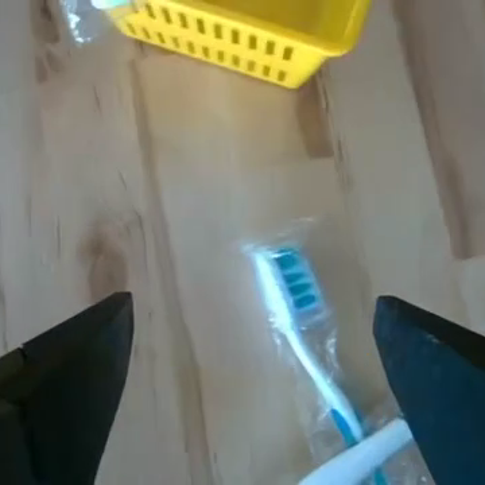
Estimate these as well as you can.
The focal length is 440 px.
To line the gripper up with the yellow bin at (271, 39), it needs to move 1.0 cm to the right.
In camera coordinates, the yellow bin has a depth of 15.7 cm.
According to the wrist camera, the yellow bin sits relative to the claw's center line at 7.2 cm up.
